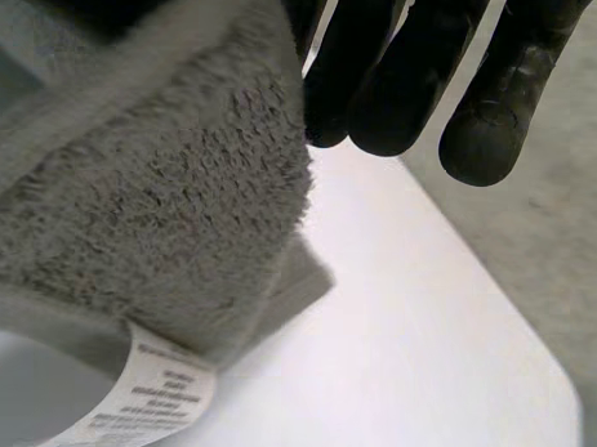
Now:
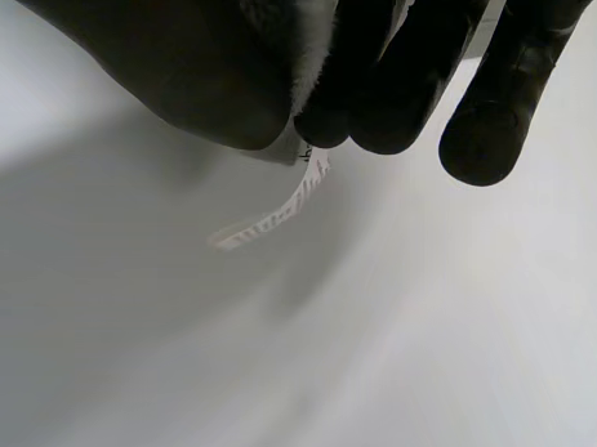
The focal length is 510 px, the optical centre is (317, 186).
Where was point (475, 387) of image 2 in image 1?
out of view
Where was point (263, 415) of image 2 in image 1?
out of view
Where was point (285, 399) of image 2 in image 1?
out of view
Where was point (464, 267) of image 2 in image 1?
out of view
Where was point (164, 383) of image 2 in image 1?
out of view
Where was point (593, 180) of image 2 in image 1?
[397, 445]
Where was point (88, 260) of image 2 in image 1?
out of view
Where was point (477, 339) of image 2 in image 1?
out of view
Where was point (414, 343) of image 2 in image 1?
out of view
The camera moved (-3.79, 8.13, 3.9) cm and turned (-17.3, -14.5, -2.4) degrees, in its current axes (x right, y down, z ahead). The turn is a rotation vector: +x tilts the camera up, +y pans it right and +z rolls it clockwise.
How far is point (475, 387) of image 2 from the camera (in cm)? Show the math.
Same point in image 1: out of view, so can't triangulate
Estimated depth ≈ 22.6 cm
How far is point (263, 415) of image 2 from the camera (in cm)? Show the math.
Same point in image 1: out of view, so can't triangulate
Estimated depth ≈ 17.5 cm
